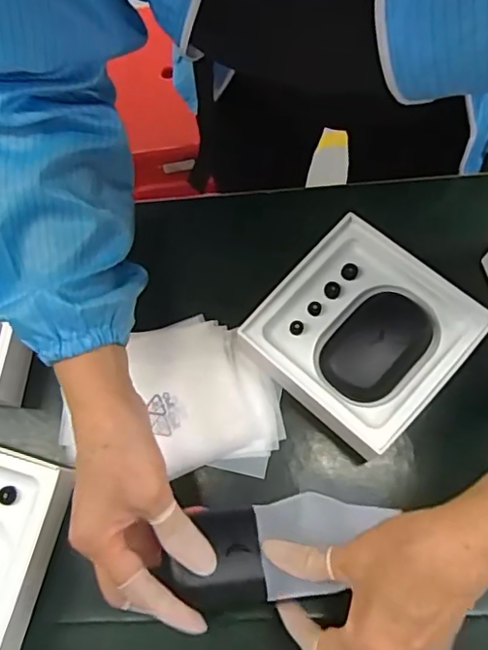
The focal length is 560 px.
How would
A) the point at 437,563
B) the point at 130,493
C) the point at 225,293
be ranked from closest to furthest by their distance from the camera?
1. the point at 437,563
2. the point at 130,493
3. the point at 225,293

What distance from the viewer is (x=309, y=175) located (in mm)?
780

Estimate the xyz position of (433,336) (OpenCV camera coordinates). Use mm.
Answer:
(138, 8, 429)

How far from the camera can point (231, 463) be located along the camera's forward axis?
1.418 ft

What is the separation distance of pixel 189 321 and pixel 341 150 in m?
0.36

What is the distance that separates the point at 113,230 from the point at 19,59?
0.11 m

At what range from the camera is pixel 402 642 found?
296 millimetres

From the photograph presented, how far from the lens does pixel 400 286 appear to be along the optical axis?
1.449 ft

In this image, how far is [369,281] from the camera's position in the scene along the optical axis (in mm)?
446

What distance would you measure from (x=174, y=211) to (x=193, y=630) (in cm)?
40.2

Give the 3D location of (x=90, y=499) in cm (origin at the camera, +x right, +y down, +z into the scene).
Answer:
(-9.0, 10.1, 32.0)

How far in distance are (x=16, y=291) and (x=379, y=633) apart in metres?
0.28

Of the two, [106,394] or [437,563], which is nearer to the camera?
[437,563]

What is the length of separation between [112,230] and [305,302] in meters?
0.16

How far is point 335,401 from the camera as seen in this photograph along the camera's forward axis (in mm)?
413

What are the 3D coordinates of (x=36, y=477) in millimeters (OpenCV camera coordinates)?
(-151, 110, 395)

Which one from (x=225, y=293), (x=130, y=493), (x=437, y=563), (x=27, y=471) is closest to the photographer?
(x=437, y=563)

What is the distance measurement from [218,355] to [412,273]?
0.16 m

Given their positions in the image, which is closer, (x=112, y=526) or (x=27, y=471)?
(x=112, y=526)

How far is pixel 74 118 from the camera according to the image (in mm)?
351

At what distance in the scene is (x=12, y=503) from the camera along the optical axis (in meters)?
0.39

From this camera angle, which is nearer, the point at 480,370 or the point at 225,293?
the point at 480,370

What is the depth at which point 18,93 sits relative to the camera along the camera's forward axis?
32.2 centimetres
